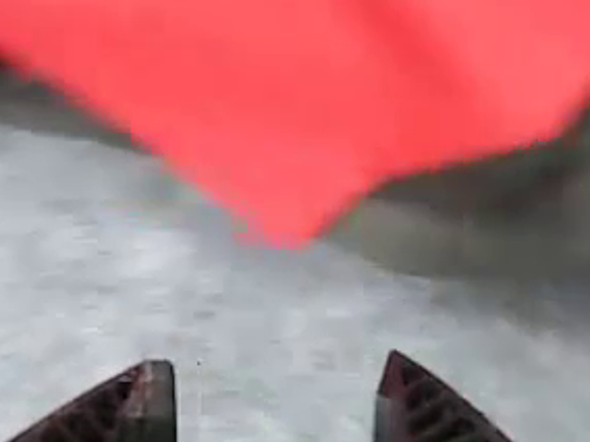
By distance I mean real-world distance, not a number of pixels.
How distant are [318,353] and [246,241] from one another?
0.032 metres

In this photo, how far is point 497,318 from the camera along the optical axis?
227mm

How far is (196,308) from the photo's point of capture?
22.4 centimetres

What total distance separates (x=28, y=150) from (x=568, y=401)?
5.52 inches

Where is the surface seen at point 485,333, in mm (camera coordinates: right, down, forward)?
(44, 26, 227)

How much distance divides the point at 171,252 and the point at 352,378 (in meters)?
0.052

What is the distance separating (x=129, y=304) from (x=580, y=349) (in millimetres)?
106

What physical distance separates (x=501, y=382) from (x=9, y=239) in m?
0.121

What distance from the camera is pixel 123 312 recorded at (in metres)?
0.224

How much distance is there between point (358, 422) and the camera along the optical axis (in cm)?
22.7

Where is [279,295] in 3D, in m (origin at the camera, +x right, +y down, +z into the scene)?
(-0.004, 0.018, 0.225)

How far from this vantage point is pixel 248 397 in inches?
8.90

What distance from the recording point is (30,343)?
0.224 m

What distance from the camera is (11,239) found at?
22.2 centimetres

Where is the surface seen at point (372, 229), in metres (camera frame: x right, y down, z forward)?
(0.018, 0.002, 0.217)

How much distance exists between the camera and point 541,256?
224 millimetres

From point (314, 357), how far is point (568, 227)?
2.57 inches

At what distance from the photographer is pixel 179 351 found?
225 mm
